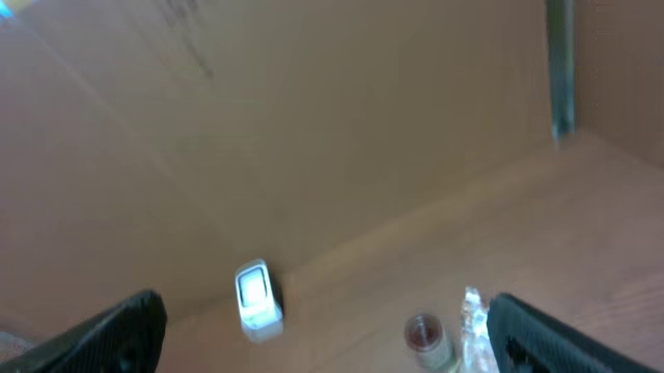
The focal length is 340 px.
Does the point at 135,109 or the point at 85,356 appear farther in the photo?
the point at 135,109

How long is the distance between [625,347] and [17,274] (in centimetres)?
119.9

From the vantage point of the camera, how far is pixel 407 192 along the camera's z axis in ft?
2.685

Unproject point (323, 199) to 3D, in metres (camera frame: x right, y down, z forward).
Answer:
(-0.014, 0.034, 0.794)

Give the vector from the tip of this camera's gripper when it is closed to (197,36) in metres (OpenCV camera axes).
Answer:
(-0.221, -0.285, 0.469)

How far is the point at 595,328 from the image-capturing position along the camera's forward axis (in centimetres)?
50.6

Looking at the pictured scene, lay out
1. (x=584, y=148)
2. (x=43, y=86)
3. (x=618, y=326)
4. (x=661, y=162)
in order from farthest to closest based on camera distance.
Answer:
(x=584, y=148) → (x=661, y=162) → (x=43, y=86) → (x=618, y=326)

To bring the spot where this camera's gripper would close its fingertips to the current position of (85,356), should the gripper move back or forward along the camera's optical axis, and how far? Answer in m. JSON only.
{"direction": "back", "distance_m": 0.029}

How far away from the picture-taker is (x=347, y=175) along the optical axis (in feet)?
2.517

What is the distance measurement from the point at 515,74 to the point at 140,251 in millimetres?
929

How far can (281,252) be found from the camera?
0.871 metres

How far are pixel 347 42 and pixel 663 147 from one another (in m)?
0.600

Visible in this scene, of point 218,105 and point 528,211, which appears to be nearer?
point 218,105

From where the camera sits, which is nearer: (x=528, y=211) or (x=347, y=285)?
(x=528, y=211)

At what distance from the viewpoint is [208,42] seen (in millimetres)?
571

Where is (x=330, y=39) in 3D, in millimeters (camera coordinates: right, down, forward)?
(3, -259, 599)

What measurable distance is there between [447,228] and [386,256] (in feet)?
0.503

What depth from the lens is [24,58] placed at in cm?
54.1

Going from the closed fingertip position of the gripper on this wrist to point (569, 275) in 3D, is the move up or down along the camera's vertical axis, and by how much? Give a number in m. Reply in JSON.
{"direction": "down", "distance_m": 0.121}

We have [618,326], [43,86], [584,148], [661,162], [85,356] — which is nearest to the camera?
[85,356]

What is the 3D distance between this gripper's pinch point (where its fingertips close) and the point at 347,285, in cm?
71.7

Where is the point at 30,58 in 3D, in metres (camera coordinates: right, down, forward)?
(-0.484, -0.205, 0.541)

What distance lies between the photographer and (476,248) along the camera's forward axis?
69.6cm

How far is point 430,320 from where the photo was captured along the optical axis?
0.546m

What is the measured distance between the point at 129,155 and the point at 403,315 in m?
0.629

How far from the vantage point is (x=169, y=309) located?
3.070 feet

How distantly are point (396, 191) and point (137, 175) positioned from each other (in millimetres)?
573
